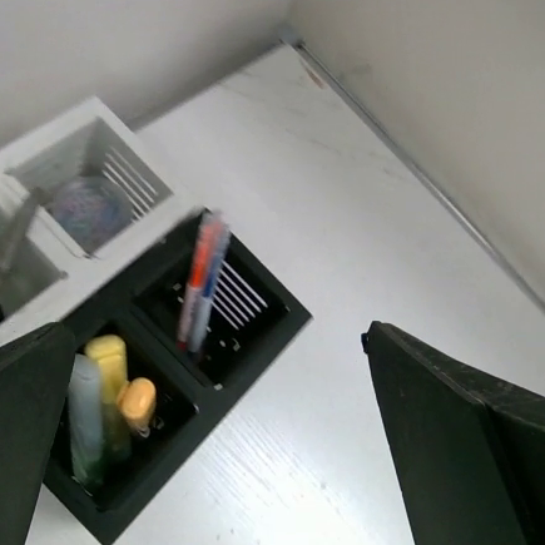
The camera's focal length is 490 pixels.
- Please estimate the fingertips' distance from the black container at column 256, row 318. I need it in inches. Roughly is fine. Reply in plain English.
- About 9 inches.
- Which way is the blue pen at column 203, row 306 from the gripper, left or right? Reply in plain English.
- Confirmed: left.
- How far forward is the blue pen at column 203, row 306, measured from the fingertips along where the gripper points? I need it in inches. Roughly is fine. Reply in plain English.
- The blue pen at column 203, row 306 is 5 inches ahead.
